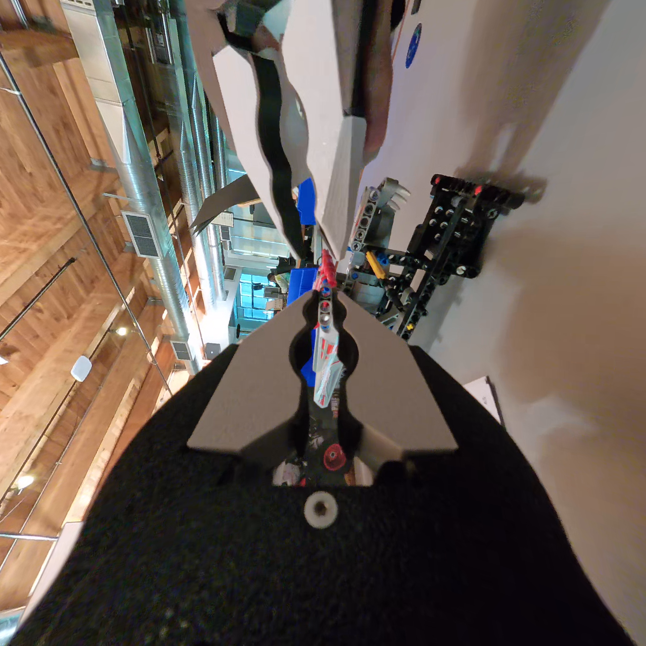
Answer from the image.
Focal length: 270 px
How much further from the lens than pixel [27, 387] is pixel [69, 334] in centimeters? ~46.5cm
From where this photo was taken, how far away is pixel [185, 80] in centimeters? ~474.4cm
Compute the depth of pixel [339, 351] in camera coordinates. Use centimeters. ~10.8cm
